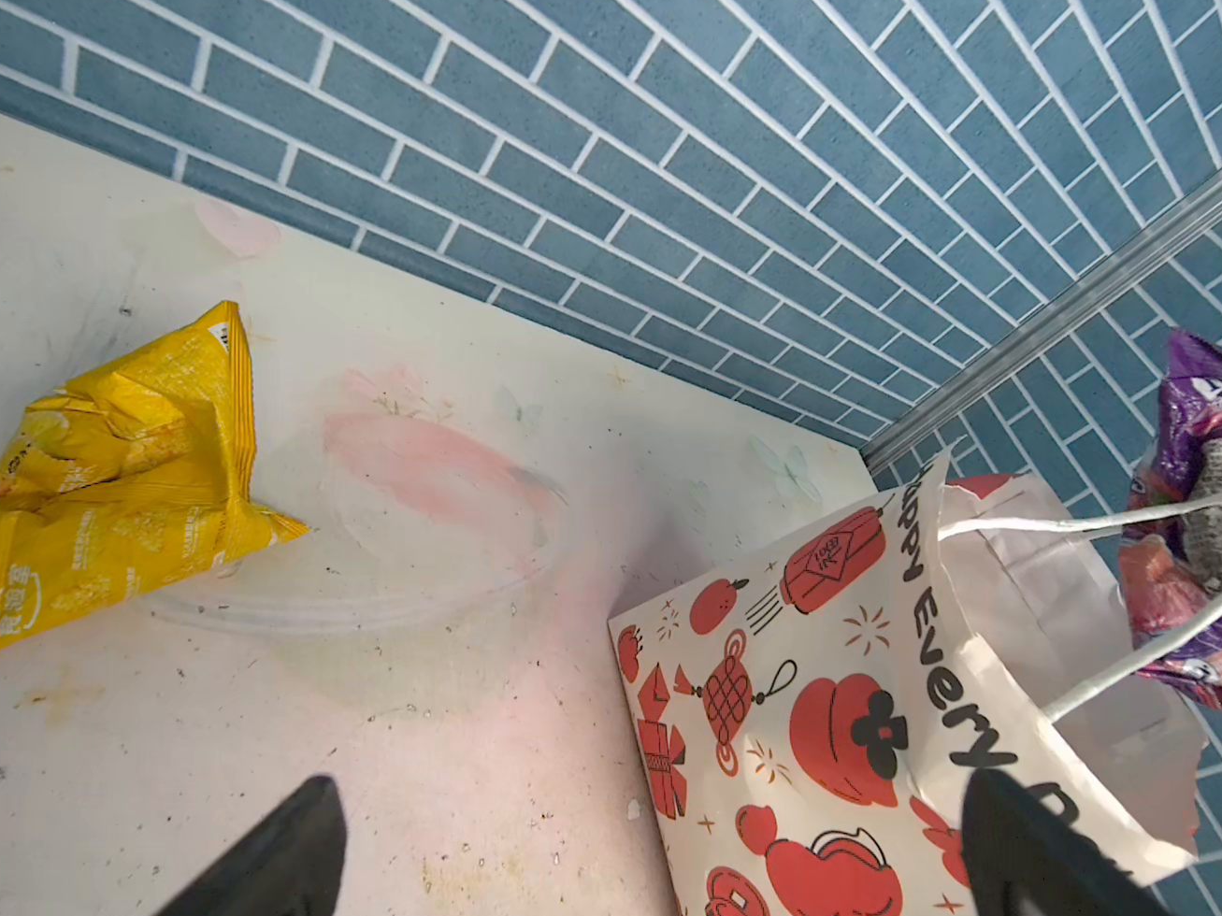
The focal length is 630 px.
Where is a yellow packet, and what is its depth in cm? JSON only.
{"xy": [116, 483], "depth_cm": 27.6}
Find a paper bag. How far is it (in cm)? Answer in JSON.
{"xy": [836, 698], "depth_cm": 27.0}
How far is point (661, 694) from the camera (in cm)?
36.9
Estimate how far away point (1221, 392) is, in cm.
23.0
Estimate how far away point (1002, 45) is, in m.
0.534
